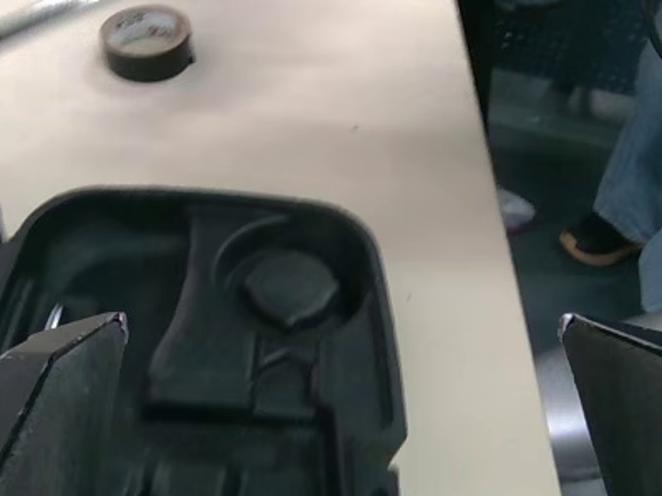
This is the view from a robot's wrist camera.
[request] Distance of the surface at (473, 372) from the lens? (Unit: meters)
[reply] 0.252 meters
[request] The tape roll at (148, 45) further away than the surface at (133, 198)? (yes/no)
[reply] yes
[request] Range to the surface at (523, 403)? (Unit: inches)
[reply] 9.6 inches
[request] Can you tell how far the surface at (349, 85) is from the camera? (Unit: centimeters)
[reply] 37.7 centimeters
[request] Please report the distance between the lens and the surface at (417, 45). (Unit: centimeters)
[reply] 41.6 centimeters
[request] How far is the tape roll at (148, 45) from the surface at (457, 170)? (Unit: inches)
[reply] 7.1 inches
